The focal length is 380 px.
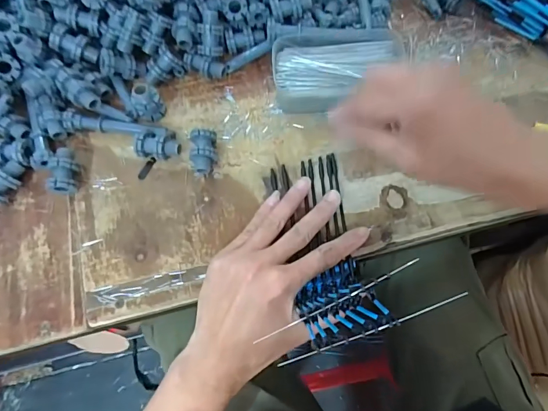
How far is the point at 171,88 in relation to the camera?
0.38 m

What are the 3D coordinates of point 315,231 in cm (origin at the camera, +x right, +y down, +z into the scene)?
(3.5, 2.2, 31.1)

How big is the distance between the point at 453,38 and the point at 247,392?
415mm

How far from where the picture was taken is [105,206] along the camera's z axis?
1.141ft

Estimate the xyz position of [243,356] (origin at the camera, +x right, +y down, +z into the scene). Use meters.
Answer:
(-0.022, 0.111, 0.280)

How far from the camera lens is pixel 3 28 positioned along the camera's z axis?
1.151 feet

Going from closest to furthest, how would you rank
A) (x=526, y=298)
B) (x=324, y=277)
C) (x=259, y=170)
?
1. (x=324, y=277)
2. (x=259, y=170)
3. (x=526, y=298)

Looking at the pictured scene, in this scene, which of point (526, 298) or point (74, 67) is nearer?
point (74, 67)

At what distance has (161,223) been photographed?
339 millimetres

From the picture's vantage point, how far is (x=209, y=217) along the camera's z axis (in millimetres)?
338

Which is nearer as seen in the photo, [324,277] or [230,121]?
[324,277]

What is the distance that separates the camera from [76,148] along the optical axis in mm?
367

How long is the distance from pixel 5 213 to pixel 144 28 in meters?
0.21

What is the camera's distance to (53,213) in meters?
0.35

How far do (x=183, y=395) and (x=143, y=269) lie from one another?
0.11 m

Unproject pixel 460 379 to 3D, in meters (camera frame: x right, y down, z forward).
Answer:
(0.194, 0.182, 0.379)

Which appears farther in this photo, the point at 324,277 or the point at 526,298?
the point at 526,298

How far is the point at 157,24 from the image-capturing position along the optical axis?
0.36m

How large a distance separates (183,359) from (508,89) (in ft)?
1.27

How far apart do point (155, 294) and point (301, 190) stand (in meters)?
0.15

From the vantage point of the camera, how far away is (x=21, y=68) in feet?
1.20

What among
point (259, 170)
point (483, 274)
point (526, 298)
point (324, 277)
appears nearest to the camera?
point (324, 277)

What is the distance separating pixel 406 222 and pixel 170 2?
0.30 meters
